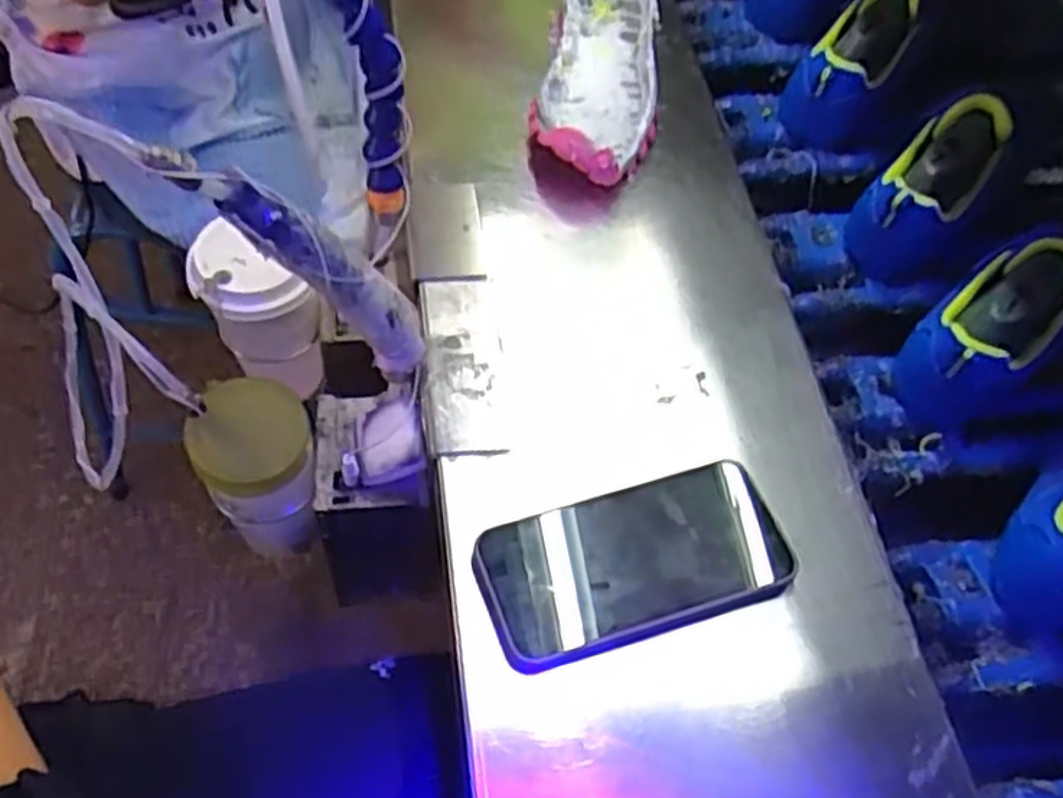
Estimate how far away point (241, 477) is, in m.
0.546
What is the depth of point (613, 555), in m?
0.458
